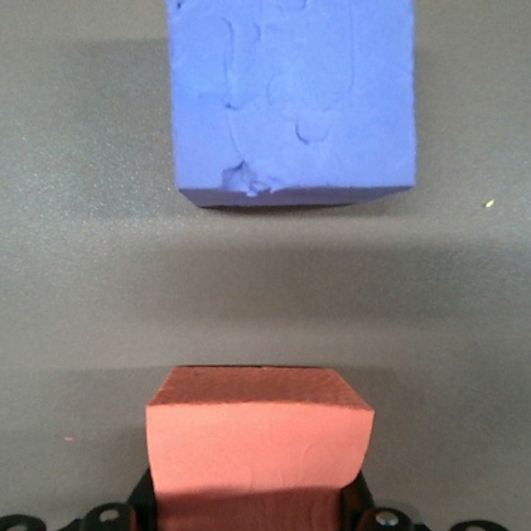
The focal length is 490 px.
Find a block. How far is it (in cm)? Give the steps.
Pixel: (293, 112)
Opposite edges: (173, 104), (412, 98)
Size in pixels = √((412 - 173)² + (104 - 98)²) = 239 px
Actual size ≈ 6.0 cm
Distance from the camera = focal length × actual size / size in pixels = 490 × 6.0 / 239 = 12.3 cm
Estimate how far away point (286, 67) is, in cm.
12.0
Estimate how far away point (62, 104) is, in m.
0.167
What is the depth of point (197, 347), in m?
0.183
